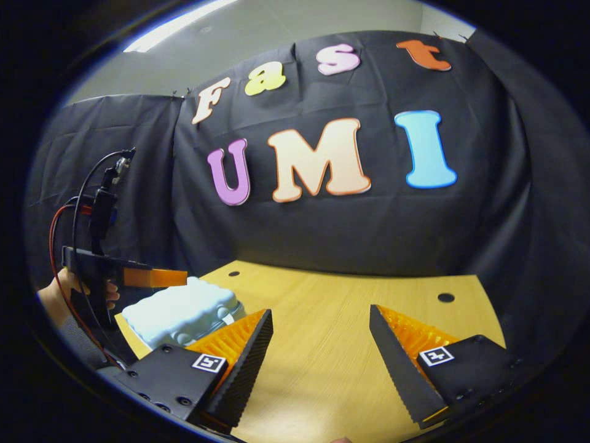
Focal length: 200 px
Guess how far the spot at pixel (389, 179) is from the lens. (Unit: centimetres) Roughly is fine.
58 centimetres
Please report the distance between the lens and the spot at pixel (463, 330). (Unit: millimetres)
269 millimetres
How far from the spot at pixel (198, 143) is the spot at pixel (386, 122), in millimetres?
950 millimetres
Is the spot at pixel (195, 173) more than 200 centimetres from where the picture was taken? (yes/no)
no
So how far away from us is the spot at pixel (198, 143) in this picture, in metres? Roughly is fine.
0.94 metres
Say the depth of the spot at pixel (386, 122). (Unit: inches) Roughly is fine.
21 inches
